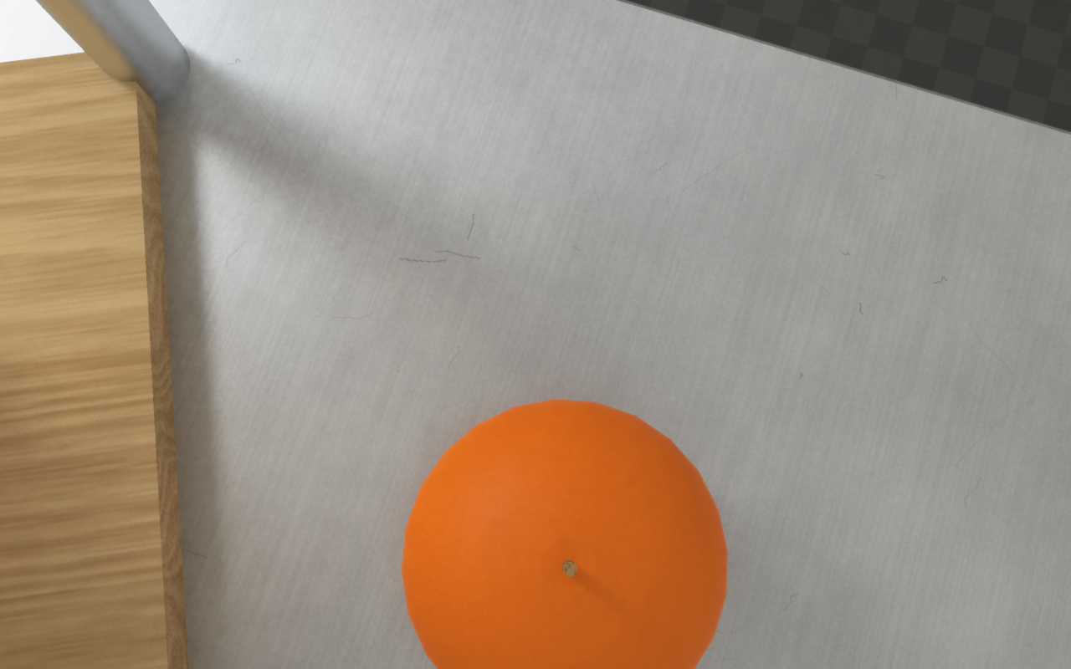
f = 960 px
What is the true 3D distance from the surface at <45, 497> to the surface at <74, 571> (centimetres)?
1.9

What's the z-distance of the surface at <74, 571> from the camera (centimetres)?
22.7

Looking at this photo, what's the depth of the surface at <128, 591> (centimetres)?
22.6

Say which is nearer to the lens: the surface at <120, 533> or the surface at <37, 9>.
surface at <120, 533>

